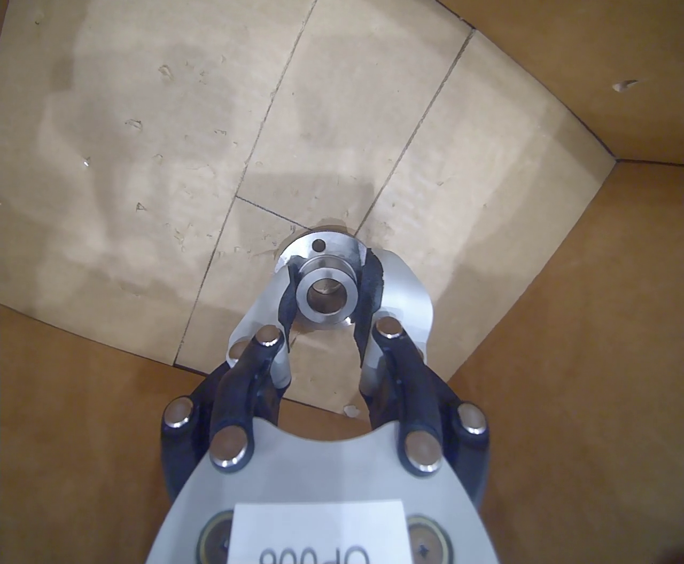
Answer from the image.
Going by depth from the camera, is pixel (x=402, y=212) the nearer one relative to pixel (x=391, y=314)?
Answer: No
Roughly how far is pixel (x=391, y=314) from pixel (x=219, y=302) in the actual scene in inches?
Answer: About 3.6 inches
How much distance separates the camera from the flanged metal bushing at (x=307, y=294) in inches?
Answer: About 4.5 inches
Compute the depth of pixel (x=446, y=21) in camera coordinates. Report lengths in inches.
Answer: About 3.8 inches
